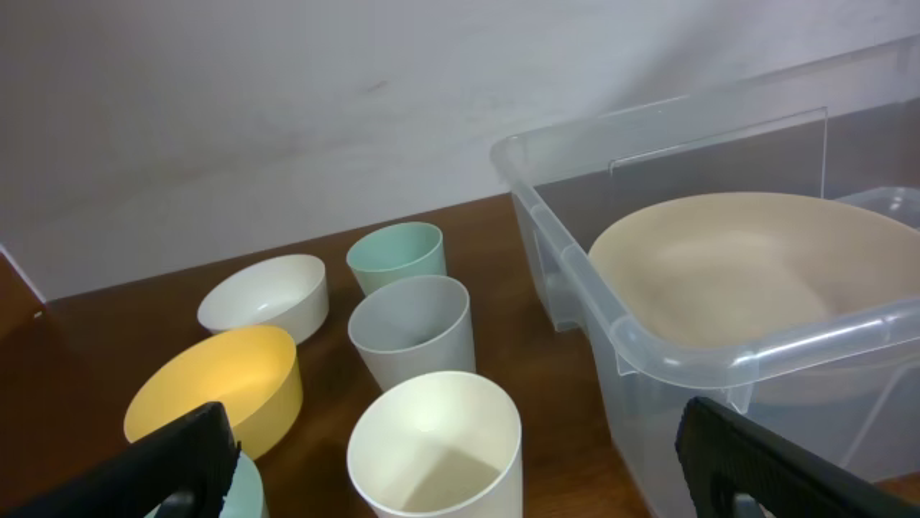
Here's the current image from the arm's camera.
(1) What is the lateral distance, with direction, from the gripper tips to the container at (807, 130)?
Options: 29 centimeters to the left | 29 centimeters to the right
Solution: 29 centimeters to the right
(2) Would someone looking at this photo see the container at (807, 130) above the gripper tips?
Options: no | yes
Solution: yes
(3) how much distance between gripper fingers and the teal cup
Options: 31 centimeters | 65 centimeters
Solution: 31 centimeters
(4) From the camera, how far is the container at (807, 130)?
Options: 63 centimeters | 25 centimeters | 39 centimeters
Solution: 39 centimeters
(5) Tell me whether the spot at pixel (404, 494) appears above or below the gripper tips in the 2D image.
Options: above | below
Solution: below
